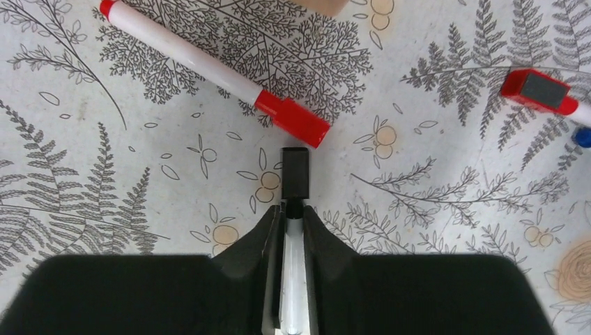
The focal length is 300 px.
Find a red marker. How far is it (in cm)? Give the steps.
Location: (530, 87)
Opposite edges: (544, 111), (557, 80)
Apparent size = sqrt((557 - 544)^2 + (111 - 80)^2) = 34 px
Real size ≈ 1.4 cm
Distance from the camera = focal length * real size / apparent size = 300 * 1.4 / 34 = 12.4 cm
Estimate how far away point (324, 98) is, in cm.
14.1
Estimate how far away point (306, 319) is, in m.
0.163
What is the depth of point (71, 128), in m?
0.135
